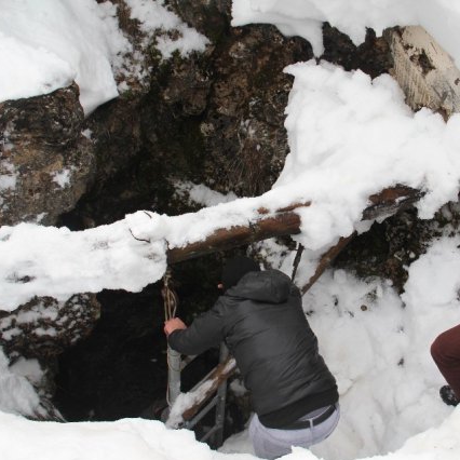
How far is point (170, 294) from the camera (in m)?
3.614
